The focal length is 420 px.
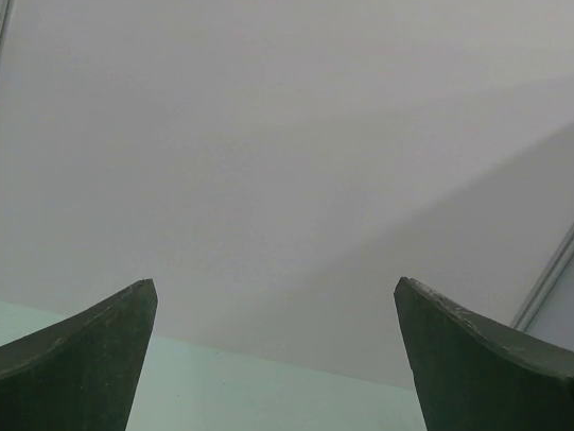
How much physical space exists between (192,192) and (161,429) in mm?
384

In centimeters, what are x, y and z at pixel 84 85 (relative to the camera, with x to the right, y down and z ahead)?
(-31.7, -20.3, 64.4)

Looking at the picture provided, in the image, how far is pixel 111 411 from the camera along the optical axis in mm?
107

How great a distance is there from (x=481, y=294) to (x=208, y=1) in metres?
0.843

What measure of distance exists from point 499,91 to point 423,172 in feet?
0.697

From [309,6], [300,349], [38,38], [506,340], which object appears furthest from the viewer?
[300,349]

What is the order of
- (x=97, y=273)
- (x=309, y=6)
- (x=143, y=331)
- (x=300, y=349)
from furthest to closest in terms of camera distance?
1. (x=300, y=349)
2. (x=97, y=273)
3. (x=309, y=6)
4. (x=143, y=331)

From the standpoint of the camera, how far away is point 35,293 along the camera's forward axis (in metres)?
0.718

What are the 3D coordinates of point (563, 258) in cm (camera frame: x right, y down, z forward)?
(65.0, 10.1, 97.4)

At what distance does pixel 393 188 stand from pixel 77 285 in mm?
622

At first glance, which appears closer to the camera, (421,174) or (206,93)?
(206,93)

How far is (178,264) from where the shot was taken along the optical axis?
0.769 m

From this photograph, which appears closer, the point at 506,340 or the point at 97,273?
the point at 506,340

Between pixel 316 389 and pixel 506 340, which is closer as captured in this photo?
pixel 506 340

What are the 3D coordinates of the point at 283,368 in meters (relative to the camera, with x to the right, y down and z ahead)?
(-0.007, 0.330, 0.882)

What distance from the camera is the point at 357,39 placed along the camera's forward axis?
0.725m

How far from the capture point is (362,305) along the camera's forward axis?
89.9cm

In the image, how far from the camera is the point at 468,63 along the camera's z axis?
0.790 meters

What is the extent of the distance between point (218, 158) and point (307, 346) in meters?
0.451

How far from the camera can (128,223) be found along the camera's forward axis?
2.372 feet

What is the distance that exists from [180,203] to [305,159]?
9.38 inches

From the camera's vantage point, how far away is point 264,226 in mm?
789

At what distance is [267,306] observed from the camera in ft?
2.760
